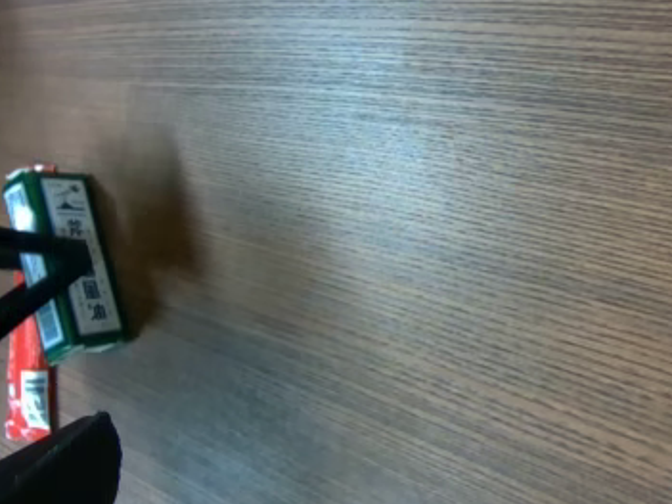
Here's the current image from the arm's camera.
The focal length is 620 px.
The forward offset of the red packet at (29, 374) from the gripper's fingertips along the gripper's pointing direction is 0.201 m.
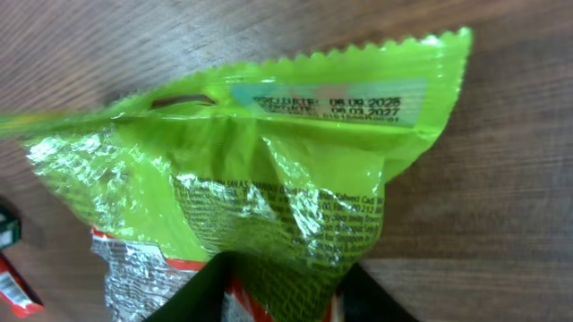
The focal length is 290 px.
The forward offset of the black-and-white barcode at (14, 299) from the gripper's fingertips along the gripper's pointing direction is 0.095 m.
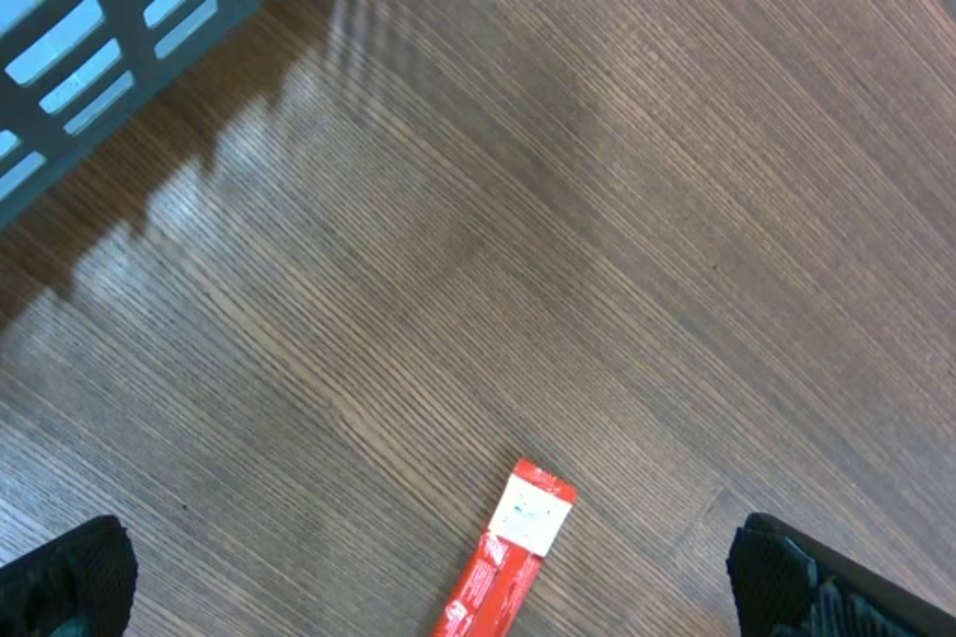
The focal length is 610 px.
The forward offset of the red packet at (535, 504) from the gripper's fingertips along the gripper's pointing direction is 0.127 m.
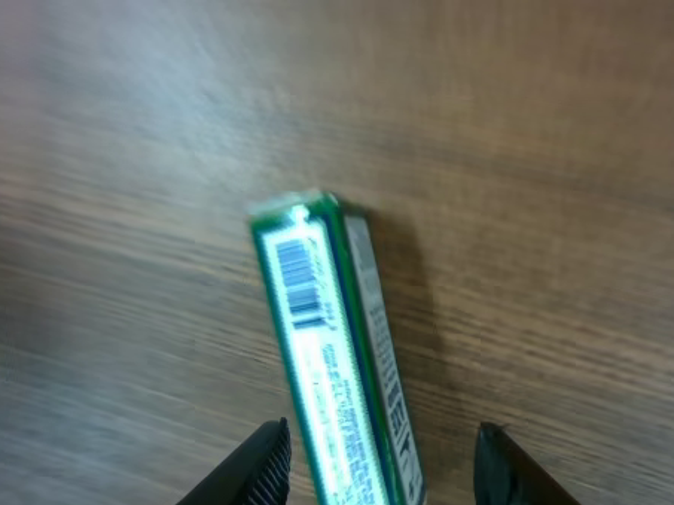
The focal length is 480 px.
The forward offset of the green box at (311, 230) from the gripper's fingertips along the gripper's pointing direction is 0.043 m.
